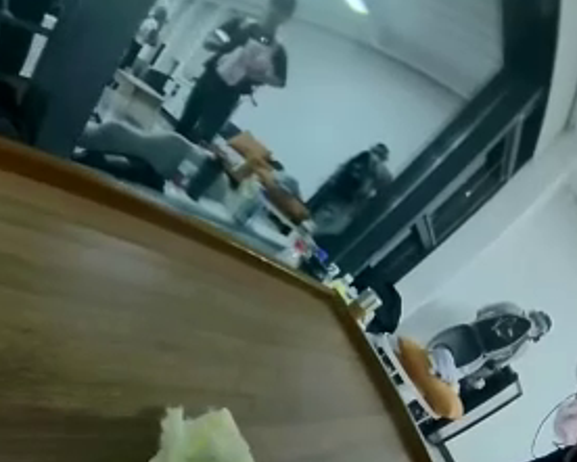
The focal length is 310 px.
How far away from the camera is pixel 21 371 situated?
0.073 m

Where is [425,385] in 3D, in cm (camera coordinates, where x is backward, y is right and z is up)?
(-165.8, 80.4, -78.0)

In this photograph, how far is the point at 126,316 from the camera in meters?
0.132

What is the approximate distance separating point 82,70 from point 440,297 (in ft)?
8.992

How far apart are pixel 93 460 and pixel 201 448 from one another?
3.9 centimetres

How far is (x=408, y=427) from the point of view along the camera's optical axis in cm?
29.0

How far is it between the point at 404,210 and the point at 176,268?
1846 mm

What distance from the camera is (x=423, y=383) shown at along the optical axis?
166.7cm

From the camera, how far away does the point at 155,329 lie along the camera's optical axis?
0.142 metres

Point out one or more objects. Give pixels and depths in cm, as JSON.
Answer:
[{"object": "cloth", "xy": [203, 460], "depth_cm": 8.6}]

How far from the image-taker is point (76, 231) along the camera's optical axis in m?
0.149

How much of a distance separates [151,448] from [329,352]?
0.722ft

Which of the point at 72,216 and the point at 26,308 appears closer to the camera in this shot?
the point at 26,308

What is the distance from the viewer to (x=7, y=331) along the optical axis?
7.9 cm

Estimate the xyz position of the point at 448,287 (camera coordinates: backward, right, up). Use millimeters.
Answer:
(-2589, 1286, -376)

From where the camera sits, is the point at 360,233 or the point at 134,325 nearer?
the point at 134,325

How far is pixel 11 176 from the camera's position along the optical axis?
13.9 centimetres

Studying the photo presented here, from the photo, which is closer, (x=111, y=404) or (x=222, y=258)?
(x=111, y=404)
